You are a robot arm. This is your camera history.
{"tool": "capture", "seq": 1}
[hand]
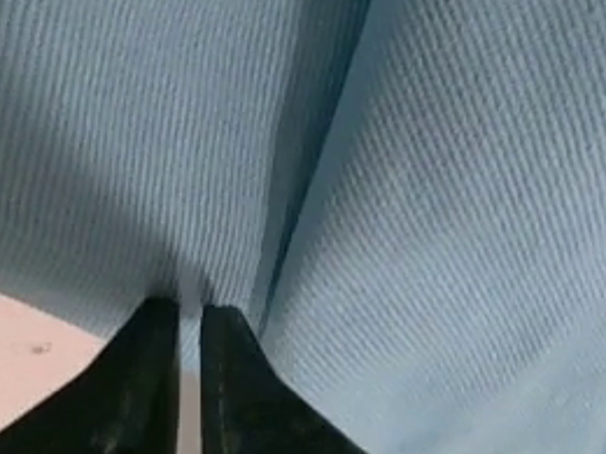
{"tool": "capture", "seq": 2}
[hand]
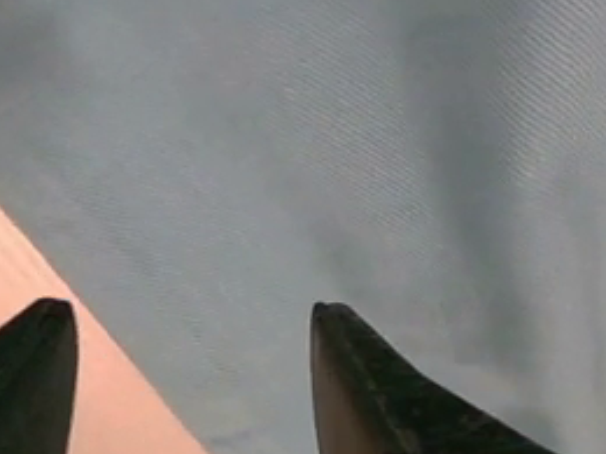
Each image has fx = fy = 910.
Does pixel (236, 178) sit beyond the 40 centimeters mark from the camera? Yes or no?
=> No
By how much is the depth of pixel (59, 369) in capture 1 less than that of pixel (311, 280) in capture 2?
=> 6.7 centimeters
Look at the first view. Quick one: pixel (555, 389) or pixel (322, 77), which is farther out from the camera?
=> Pixel (555, 389)
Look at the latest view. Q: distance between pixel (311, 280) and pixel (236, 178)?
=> Roughly 4.1 centimeters
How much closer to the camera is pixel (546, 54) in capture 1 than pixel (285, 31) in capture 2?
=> 8.1 centimeters
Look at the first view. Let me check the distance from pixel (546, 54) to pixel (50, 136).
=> Roughly 6.9 centimeters
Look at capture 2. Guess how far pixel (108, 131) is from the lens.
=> Roughly 21.3 centimeters
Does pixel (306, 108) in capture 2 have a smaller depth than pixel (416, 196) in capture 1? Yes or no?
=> No
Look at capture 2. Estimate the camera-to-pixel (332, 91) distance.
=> Roughly 22.1 centimeters
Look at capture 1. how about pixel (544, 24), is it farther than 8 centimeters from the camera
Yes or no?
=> Yes
